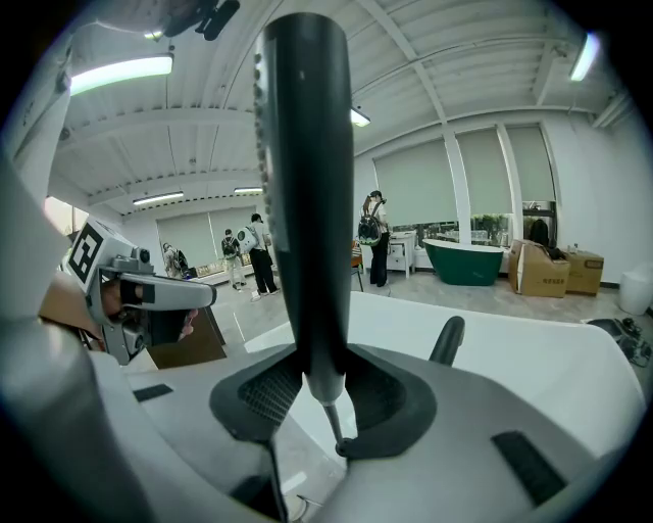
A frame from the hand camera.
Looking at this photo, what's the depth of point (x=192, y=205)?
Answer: I'd say 333.9 cm.
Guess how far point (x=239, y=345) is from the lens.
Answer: Roughly 135.9 cm from the viewpoint.
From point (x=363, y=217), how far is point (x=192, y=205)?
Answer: They're about 458.1 cm apart.
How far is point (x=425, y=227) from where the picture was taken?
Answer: Point (x=425, y=227) sits about 265.5 cm away.
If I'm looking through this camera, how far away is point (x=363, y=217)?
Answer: It's about 204.9 cm away.
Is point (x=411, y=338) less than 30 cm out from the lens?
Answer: No.
